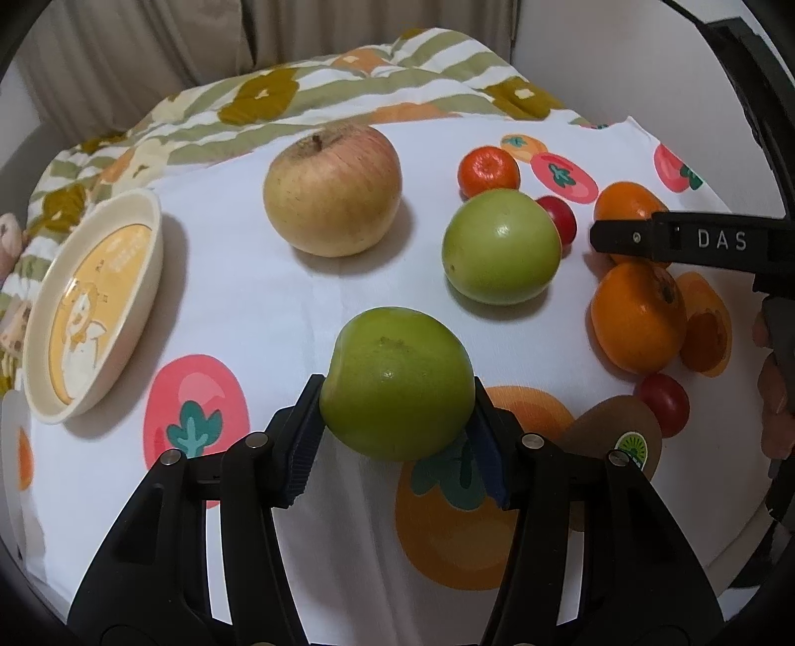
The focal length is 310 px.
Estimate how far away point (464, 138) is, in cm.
22.4
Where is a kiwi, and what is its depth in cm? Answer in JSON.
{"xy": [616, 432], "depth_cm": 8.1}
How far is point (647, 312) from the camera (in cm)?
10.0
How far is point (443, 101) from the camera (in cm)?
55.1
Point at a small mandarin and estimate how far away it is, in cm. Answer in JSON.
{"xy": [487, 169], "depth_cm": 16.1}
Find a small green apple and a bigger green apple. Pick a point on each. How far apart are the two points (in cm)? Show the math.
Small green apple: at (397, 382), depth: about 8.1 cm
Bigger green apple: at (502, 246), depth: about 11.6 cm
Gap across the image: about 6.1 cm
Depth gap = 11.6 - 8.1 = 3.5 cm
Distance = sqrt(gap across the image^2 + depth gap^2) = sqrt(6.1^2 + 3.5^2) = 7.0 cm
